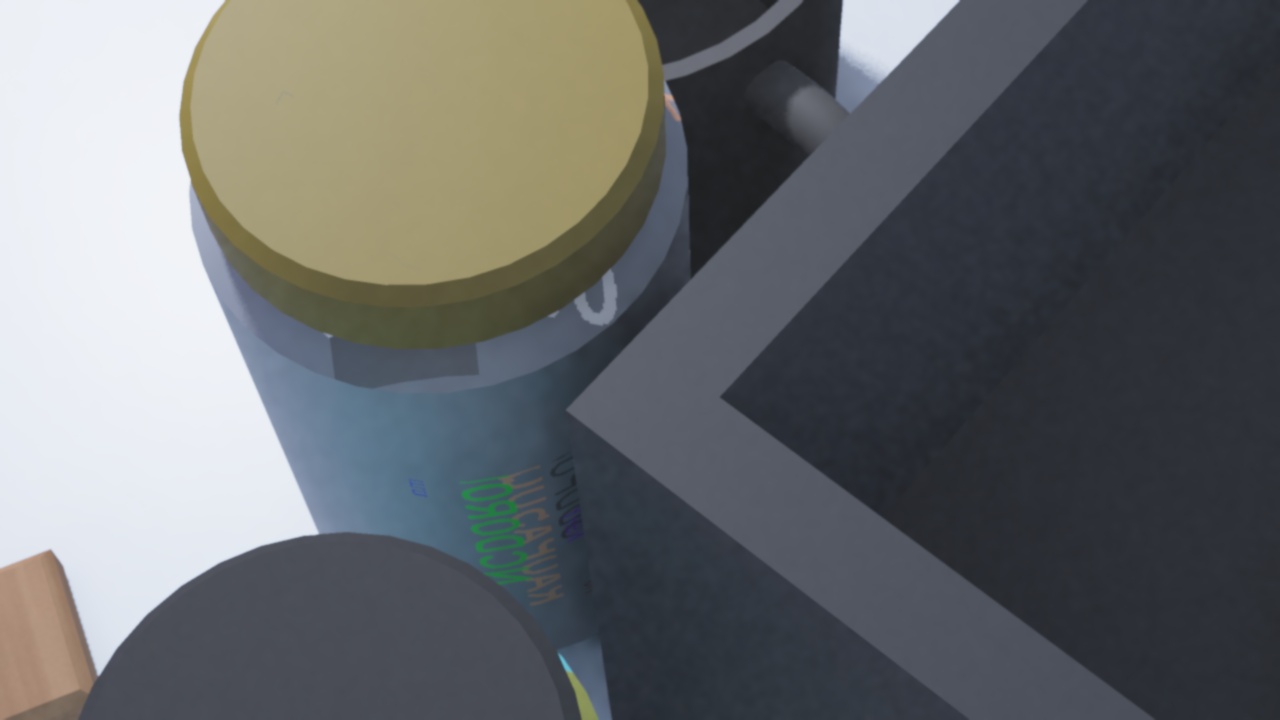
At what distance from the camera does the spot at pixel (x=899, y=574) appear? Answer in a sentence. The image puts the spot at pixel (x=899, y=574) at a depth of 24.6 centimeters.
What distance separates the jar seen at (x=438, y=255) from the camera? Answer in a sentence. The estimated depth of the jar seen at (x=438, y=255) from the camera is 26.0 centimeters.
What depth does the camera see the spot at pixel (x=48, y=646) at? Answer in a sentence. The camera's distance to the spot at pixel (x=48, y=646) comes out to 36.1 centimeters.
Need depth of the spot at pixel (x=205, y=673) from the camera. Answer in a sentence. The spot at pixel (x=205, y=673) has a depth from the camera of 24.3 centimeters.
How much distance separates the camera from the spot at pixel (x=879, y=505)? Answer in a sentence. The camera is separated from the spot at pixel (x=879, y=505) by 36.8 centimeters.
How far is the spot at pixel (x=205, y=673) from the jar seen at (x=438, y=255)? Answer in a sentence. The distance separating the spot at pixel (x=205, y=673) and the jar seen at (x=438, y=255) is roughly 5.7 centimeters.
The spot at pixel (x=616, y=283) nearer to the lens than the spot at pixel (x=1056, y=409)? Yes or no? yes
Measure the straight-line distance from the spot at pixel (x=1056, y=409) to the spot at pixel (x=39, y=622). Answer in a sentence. The distance from the spot at pixel (x=1056, y=409) to the spot at pixel (x=39, y=622) is 18.4 centimeters.
